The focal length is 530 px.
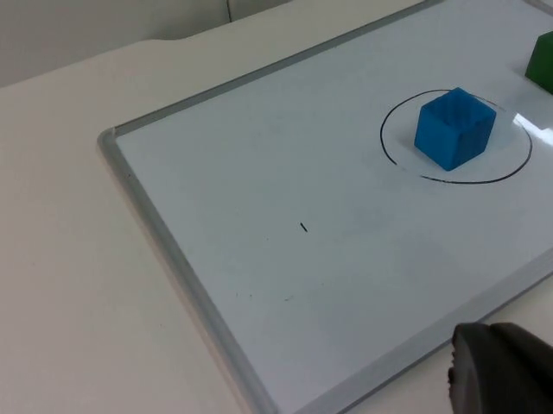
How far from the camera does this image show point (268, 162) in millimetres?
547

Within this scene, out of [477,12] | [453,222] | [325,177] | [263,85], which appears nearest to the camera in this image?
[453,222]

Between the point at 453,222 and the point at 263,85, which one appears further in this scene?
the point at 263,85

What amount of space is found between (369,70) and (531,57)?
0.177 metres

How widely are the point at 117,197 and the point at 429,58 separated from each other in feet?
1.318

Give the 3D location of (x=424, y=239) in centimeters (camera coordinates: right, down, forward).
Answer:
(12.8, 2.0, 47.0)

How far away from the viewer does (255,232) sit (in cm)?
48.8

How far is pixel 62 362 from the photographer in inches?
16.39

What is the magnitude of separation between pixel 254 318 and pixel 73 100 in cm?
38.0

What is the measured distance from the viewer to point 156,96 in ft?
2.088

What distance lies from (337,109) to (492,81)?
0.592 feet

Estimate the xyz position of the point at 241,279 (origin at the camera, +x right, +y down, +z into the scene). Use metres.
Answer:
(-0.033, 0.054, 0.456)

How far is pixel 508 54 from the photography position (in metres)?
0.640

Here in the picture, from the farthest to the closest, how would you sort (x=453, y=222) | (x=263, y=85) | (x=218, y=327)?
(x=263, y=85) > (x=453, y=222) > (x=218, y=327)

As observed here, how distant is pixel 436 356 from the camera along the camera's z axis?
40.1cm

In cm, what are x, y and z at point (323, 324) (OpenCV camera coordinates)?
(3.5, 8.7, 42.2)

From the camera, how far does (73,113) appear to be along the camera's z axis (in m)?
0.624

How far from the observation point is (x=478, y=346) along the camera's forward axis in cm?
10.4

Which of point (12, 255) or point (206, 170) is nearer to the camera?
point (12, 255)

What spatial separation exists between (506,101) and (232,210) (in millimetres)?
327

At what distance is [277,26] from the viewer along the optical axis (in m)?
0.722

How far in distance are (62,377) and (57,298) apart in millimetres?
75

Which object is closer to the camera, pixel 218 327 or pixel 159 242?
pixel 218 327
